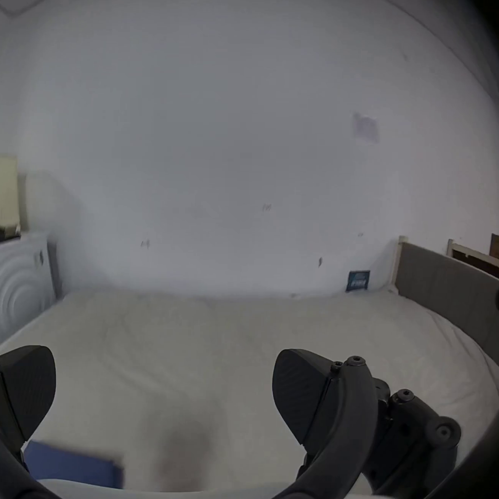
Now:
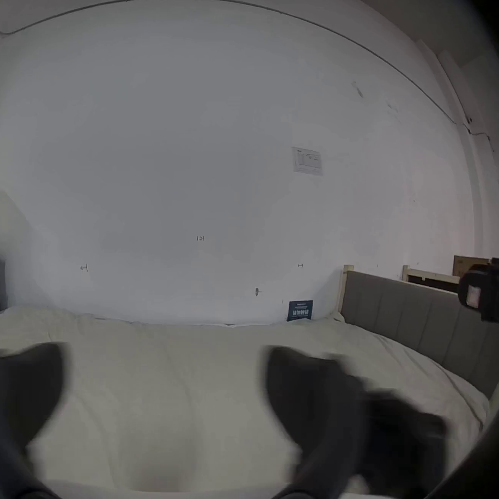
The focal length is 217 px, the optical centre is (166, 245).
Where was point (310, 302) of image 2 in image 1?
[367, 273]
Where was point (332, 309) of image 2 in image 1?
[387, 280]
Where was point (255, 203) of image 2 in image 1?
[318, 171]
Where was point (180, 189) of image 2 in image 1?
[243, 157]
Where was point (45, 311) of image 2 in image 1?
[107, 292]
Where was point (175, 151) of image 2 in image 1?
[234, 116]
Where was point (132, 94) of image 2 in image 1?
[177, 58]
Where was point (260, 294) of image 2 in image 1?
[323, 264]
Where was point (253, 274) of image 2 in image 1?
[317, 244]
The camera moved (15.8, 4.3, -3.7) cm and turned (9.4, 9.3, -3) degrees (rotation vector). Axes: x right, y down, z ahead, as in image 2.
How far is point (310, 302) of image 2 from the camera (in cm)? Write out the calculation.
Same point in image 1: (367, 273)
Lens distortion: too large to triangulate
Depth by eye ≈ 111.0 cm
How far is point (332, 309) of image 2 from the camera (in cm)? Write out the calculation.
Same point in image 1: (387, 280)
Lens distortion: too large to triangulate
Depth by eye ≈ 109.9 cm
